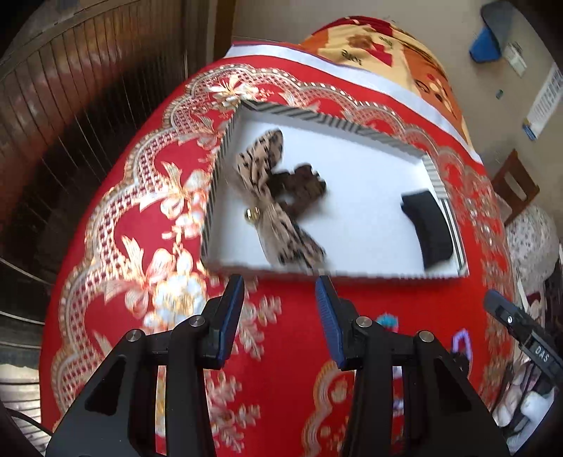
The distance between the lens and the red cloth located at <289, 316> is 0.184 m.
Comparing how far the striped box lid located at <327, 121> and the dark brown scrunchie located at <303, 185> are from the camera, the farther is the striped box lid.
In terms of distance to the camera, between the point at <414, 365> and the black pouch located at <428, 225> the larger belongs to the black pouch located at <428, 225>.
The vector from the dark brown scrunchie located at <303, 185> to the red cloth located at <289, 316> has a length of 0.130 m.
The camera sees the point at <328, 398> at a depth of 0.154 m.
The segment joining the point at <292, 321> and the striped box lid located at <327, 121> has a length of 0.266 m.
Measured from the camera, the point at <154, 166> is 0.225 m away.
